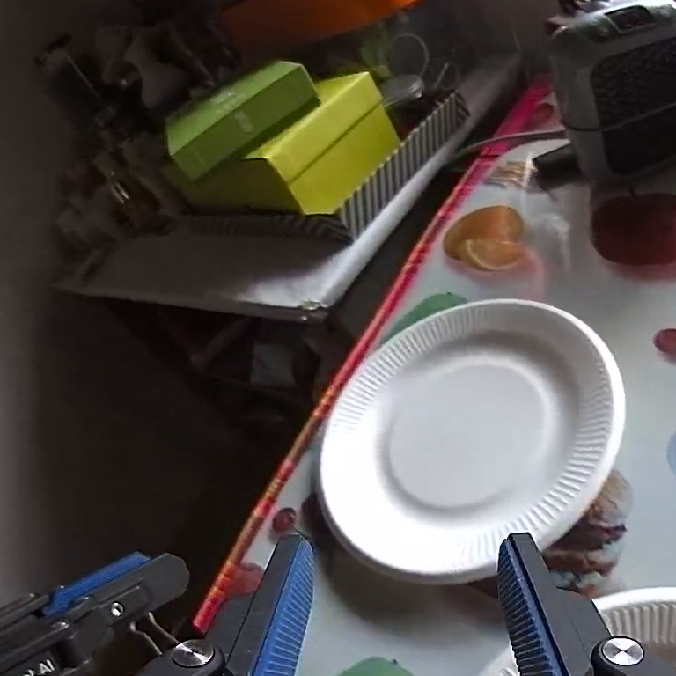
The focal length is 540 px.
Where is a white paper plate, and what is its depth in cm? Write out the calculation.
Location: (481, 423)
Edges: (329, 517), (614, 361)
Apparent size = √((614 − 329)² + (517 − 361)²) = 325 px
Actual size ≈ 17.3 cm
Depth = focal length × actual size ÷ apparent size = 540 × 17.3 ÷ 325 = 28.7 cm
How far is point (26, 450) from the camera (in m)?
0.886
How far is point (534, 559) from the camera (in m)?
0.104
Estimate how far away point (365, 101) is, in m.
0.473
